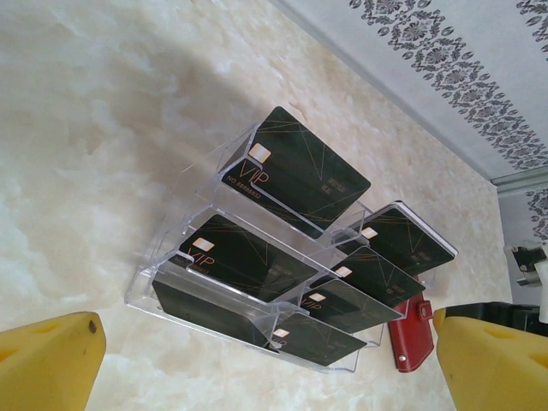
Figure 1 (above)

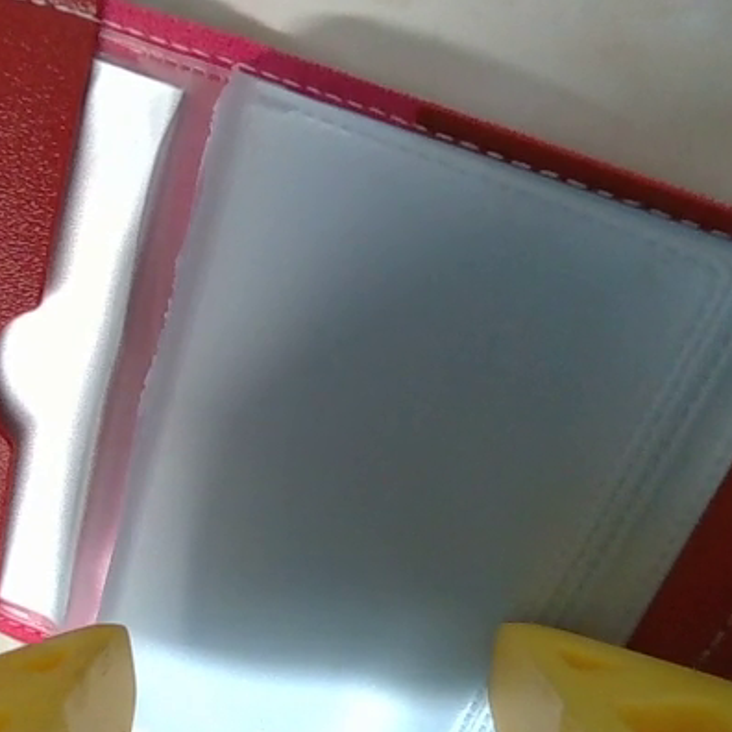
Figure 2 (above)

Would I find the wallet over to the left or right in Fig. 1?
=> right
